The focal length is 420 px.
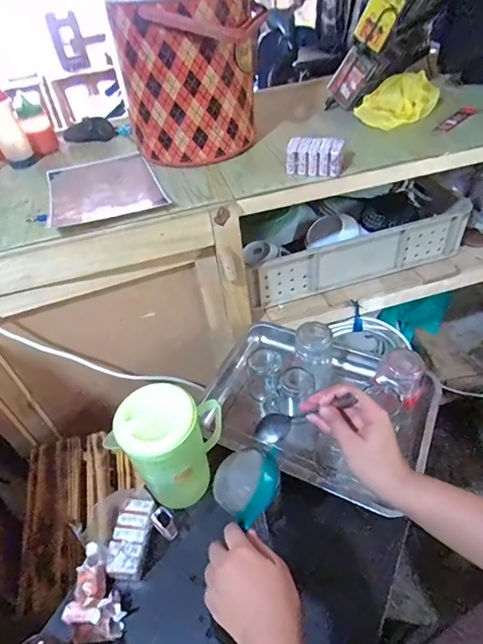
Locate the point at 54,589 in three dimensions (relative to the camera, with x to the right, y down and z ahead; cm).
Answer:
(-32.2, 46.2, 73.5)

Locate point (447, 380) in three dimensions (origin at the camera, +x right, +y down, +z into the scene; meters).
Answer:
(0.686, 0.195, 1.407)

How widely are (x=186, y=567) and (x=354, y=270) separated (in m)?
0.714

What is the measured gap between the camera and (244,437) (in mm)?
760

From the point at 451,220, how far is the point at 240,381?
63.7 cm

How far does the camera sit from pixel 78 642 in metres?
0.544

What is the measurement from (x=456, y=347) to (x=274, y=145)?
1.000 metres

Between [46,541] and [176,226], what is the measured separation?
623 mm

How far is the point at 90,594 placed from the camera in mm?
575

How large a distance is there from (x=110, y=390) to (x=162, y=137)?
57.7 cm

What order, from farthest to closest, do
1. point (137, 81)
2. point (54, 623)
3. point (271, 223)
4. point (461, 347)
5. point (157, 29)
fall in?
point (461, 347) > point (271, 223) > point (137, 81) > point (157, 29) > point (54, 623)

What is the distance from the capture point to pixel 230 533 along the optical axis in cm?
46.4

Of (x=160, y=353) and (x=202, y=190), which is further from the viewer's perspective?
(x=160, y=353)

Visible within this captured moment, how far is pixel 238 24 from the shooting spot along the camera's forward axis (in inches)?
29.03

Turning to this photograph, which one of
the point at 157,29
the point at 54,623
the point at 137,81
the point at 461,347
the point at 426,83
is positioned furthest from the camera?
the point at 461,347

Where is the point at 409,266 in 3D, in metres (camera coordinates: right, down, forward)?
(0.421, -0.139, 1.050)

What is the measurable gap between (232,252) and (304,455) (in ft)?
1.287

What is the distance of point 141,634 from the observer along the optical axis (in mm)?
569

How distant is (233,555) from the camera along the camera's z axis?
428 millimetres

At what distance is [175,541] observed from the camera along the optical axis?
64.8 centimetres

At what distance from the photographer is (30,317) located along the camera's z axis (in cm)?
82.4

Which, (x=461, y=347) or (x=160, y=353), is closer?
(x=160, y=353)

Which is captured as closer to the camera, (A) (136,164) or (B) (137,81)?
(B) (137,81)
